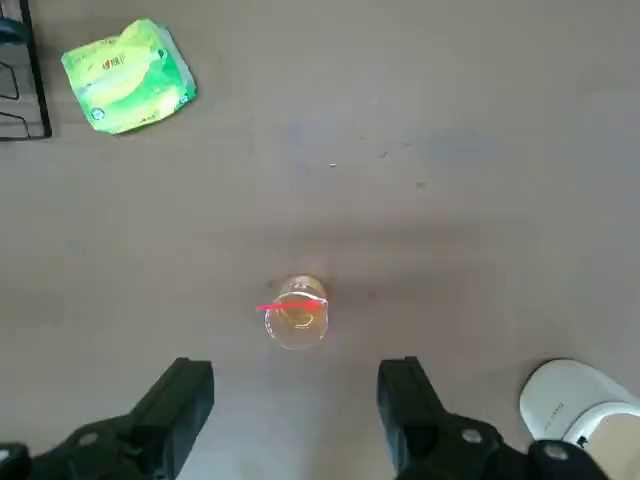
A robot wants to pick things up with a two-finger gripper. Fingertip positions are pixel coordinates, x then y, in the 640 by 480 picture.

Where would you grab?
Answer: [[267, 299], [331, 318]]

